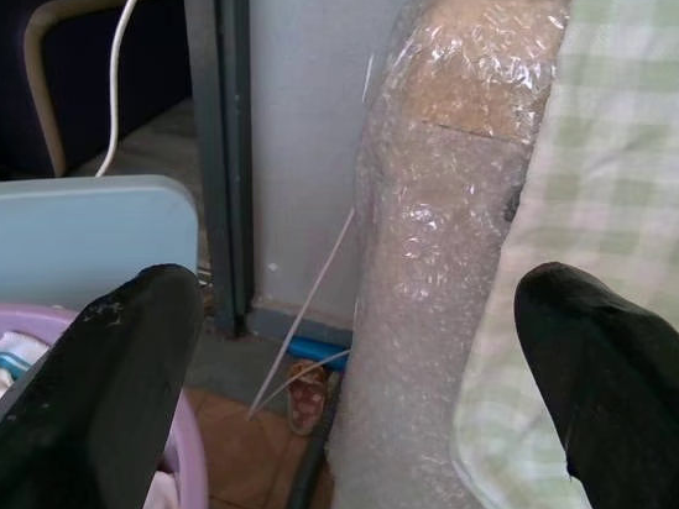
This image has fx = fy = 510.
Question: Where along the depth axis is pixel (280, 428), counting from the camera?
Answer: 0.937 meters

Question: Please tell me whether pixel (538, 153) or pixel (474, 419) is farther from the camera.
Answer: pixel (474, 419)

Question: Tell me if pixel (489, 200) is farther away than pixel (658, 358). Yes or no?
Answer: yes

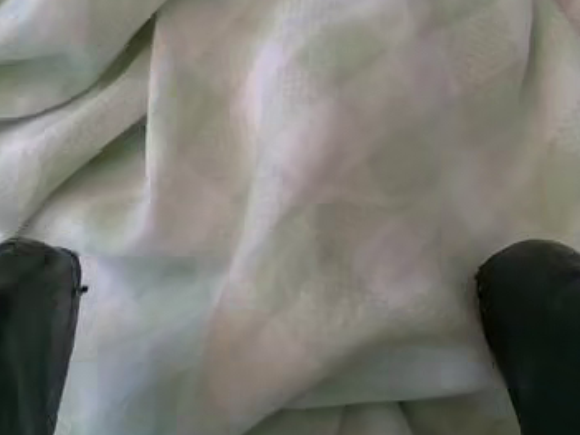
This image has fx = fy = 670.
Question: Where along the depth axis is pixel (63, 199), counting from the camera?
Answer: 0.115 meters

